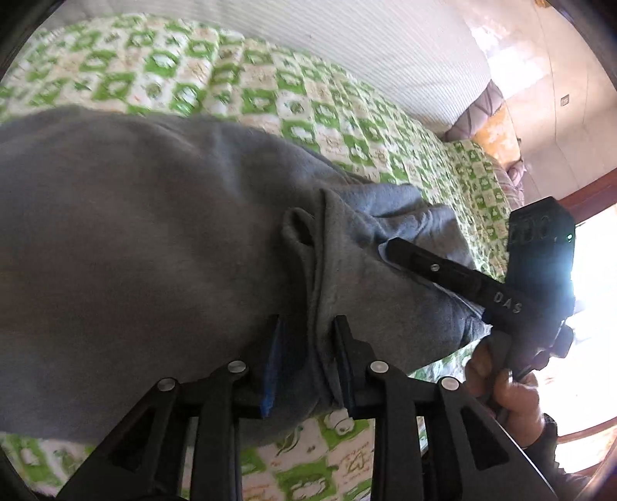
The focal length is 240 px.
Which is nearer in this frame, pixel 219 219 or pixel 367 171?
pixel 219 219

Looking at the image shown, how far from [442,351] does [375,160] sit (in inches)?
8.70

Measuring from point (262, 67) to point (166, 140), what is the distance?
17.6 centimetres

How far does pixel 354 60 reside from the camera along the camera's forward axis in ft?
1.108

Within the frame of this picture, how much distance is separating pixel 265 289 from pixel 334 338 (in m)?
0.045

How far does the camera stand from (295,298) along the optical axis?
5.11 inches

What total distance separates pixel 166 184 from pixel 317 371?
0.125 m

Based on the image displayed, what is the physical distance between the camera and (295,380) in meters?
0.112

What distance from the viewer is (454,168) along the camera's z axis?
0.532 meters

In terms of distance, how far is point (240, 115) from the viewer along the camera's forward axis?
6.89 inches

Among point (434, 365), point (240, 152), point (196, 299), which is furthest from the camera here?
point (434, 365)

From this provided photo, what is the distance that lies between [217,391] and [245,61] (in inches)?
11.59

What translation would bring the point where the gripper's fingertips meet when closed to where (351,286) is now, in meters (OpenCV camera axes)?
(0.026, -0.019, 0.001)

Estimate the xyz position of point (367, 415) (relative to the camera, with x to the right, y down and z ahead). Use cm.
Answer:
(2.0, 5.3, 6.5)

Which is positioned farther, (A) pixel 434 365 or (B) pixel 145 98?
(A) pixel 434 365

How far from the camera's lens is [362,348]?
0.293ft

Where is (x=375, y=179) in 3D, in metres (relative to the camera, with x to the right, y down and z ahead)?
(0.077, -0.088, 0.247)

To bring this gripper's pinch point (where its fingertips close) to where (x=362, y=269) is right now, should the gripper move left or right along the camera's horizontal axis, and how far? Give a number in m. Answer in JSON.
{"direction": "right", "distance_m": 0.034}

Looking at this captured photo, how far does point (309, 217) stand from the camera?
13.8cm

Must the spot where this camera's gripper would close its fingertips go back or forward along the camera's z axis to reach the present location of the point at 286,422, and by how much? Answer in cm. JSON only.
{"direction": "back", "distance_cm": 2.6}

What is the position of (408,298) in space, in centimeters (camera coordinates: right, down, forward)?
(7.0, 2.8, 15.0)

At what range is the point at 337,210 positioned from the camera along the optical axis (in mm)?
137

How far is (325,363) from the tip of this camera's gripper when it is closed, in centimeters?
3.1

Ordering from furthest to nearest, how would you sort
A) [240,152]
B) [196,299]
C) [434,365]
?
[434,365]
[240,152]
[196,299]

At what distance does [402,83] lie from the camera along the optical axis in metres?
0.412

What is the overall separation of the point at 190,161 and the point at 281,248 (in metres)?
0.075

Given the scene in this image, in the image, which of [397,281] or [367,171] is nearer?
[397,281]
